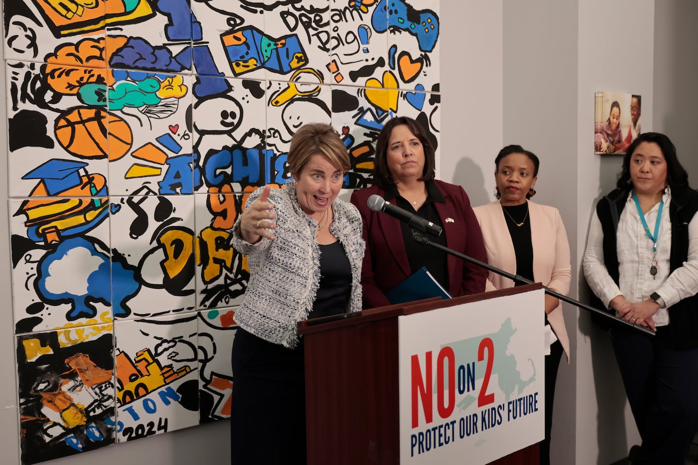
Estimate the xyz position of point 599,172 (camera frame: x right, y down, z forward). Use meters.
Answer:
(1.48, -0.35, 3.19)

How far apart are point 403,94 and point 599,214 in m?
1.29

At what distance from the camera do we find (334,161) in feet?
6.33

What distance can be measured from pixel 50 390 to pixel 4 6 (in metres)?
1.41

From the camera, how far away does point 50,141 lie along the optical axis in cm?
202

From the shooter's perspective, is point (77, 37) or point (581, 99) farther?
point (581, 99)

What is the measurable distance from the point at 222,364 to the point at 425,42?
1986 millimetres

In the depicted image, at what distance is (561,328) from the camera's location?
2.83m

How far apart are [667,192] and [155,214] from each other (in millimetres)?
2583

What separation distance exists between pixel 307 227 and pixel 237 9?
1.13 metres

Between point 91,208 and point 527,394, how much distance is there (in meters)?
1.73

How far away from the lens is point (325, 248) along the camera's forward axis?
196cm

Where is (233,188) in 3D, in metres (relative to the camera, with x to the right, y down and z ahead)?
(-0.52, -0.20, 2.43)

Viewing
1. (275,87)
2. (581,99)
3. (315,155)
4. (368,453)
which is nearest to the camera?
(368,453)

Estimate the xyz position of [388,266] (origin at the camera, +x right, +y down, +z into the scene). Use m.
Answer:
(0.17, 0.15, 2.35)

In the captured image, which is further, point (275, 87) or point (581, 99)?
point (581, 99)

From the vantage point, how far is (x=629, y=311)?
278 centimetres

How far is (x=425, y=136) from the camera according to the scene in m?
2.48

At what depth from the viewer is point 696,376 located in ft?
9.07

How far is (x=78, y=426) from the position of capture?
2.14 meters

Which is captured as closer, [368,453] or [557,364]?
[368,453]

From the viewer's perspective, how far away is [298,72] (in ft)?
8.45

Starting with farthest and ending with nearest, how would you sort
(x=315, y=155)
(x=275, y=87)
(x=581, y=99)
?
(x=581, y=99) → (x=275, y=87) → (x=315, y=155)
